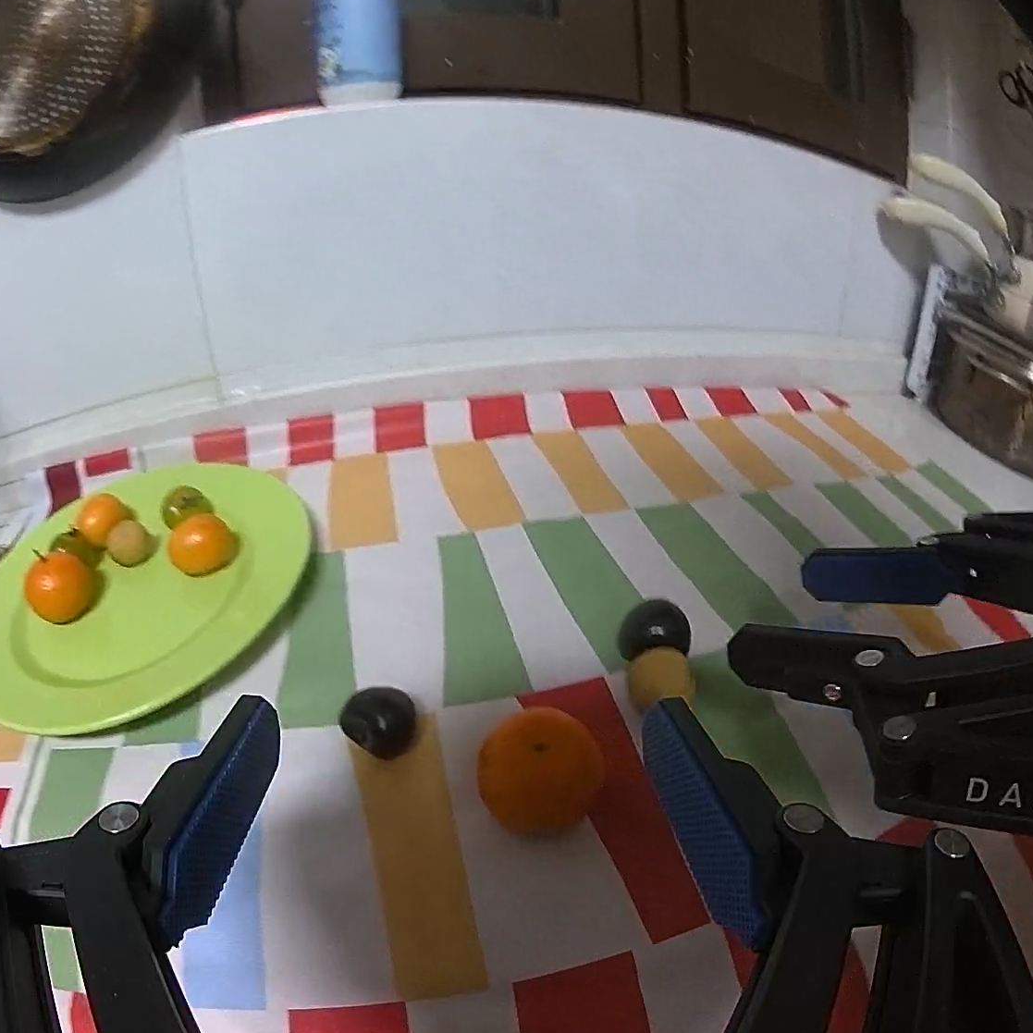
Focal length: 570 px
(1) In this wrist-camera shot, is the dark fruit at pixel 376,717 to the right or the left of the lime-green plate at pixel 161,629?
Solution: Right
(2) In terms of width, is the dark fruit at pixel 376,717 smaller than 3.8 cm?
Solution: Yes
